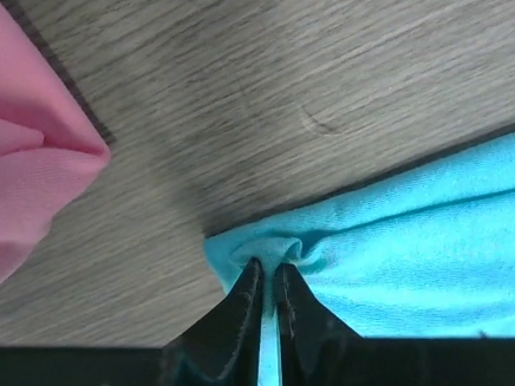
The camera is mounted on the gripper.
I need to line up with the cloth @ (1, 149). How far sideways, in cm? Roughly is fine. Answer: 7 cm left
